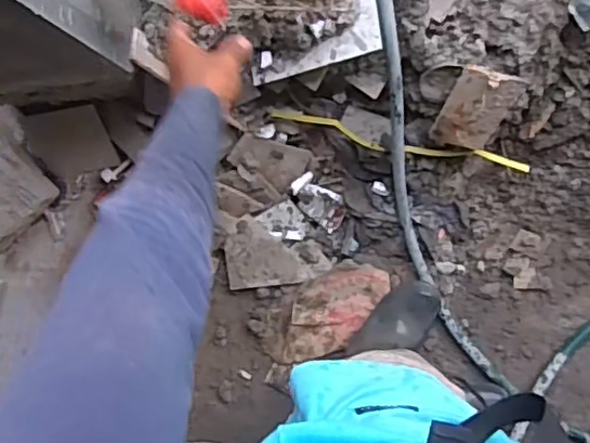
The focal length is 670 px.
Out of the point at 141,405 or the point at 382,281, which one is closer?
the point at 141,405

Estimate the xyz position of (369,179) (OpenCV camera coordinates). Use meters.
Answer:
(0.146, -0.083, 1.319)

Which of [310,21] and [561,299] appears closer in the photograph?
[310,21]

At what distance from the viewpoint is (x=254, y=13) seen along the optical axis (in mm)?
1108

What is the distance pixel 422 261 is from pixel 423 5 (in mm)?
535

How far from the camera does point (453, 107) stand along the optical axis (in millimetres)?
1151

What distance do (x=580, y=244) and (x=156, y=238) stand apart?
1.114 m

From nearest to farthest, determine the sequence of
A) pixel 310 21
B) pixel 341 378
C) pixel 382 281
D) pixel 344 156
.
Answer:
pixel 341 378, pixel 310 21, pixel 344 156, pixel 382 281

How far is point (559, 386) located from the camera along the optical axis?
1370 mm

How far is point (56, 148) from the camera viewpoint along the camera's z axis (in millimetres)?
1508

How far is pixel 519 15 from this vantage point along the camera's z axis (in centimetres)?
103.8

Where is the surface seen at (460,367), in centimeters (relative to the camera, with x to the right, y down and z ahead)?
(34.7, 30.6, 141.4)

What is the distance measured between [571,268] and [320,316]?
517 millimetres

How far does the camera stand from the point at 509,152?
127.5 centimetres

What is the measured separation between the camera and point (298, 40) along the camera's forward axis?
3.645 feet

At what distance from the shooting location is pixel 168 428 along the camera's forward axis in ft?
1.054

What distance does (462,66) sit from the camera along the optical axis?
3.585 ft

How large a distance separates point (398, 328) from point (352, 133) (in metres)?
0.418

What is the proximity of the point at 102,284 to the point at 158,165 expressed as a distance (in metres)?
0.178

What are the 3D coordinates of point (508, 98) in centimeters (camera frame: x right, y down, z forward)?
(35.1, -20.3, 111.1)

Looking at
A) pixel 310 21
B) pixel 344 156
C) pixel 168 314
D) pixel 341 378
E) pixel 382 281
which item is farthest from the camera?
pixel 382 281

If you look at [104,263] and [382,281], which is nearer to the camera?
[104,263]

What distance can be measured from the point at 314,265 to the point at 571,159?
0.545 meters
